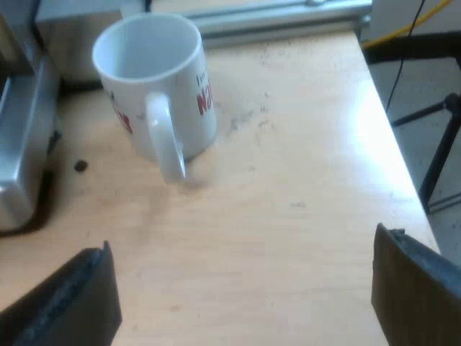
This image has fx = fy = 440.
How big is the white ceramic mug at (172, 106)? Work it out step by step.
Actual size ≈ 12.2 cm
Opposite edges: (132, 16), (195, 156)
Size in the image = √((195 - 132)² + (156 - 16)²) = 154 px
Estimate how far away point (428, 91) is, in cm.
142.3
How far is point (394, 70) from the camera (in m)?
1.497
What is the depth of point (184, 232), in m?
0.337
